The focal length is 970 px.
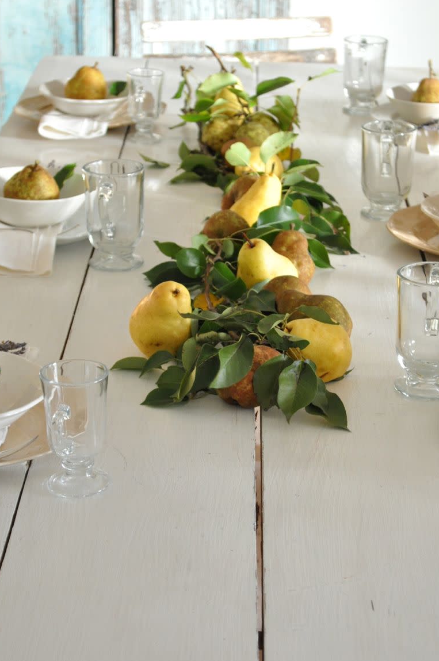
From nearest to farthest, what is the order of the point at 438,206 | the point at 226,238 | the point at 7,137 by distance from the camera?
the point at 226,238 → the point at 438,206 → the point at 7,137

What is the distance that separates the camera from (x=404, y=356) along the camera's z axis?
3.26 ft

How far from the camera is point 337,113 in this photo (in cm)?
208

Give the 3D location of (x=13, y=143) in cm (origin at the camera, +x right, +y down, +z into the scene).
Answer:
(-39, -35, 183)

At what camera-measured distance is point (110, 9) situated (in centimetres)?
333

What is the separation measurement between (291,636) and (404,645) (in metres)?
0.08

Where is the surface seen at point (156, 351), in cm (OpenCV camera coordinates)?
(-7, 2, 102)

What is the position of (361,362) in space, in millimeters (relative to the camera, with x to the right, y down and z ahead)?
(156, 36, 1063)

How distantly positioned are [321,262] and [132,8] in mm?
2308

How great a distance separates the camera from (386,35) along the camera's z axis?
3.59 meters

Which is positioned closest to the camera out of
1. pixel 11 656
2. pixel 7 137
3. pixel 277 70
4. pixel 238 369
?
pixel 11 656

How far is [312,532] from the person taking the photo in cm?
79

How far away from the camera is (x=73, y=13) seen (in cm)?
331

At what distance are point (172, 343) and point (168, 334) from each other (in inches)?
0.4

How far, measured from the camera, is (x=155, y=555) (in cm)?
76

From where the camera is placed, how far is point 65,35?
10.9 ft

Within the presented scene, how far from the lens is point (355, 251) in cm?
138

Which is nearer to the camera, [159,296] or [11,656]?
[11,656]

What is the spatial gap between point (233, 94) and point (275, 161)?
1.14 ft

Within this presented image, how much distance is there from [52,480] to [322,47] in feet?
6.76

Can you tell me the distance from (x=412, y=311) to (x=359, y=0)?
283cm

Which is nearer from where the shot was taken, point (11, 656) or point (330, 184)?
point (11, 656)
